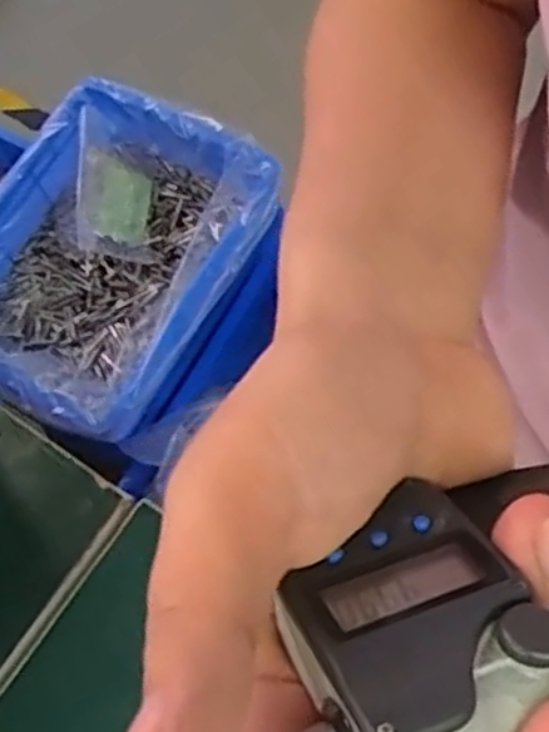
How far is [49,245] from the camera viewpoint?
1096 mm

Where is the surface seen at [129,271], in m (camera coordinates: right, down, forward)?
(-0.181, -0.118, 1.075)

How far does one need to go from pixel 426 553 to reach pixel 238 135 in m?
0.896

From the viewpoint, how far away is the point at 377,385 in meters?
0.170

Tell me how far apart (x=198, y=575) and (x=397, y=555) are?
0.141 feet

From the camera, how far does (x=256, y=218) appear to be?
102.3 cm

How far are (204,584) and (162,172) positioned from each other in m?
1.026

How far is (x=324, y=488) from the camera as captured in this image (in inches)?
6.15

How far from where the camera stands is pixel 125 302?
107.4 centimetres

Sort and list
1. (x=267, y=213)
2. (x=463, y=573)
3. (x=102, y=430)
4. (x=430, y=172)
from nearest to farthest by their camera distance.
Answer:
(x=463, y=573) → (x=430, y=172) → (x=102, y=430) → (x=267, y=213)

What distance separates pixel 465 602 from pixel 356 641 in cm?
2.2

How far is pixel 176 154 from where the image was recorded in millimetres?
1124

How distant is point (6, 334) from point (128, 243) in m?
0.185

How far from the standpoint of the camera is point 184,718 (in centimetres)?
12.6

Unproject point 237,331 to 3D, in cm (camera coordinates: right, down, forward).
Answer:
(-4.6, -4.2, 106.3)

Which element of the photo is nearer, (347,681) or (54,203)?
(347,681)

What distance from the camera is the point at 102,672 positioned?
45.6cm

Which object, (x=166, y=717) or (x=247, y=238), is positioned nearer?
(x=166, y=717)

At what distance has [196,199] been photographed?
111.1 centimetres

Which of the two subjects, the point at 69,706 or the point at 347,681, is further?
the point at 69,706

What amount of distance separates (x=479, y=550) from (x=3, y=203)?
986mm

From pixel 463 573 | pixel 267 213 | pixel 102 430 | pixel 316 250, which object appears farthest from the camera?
pixel 267 213

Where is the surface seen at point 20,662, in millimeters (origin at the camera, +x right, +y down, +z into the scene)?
(-136, 159, 460)
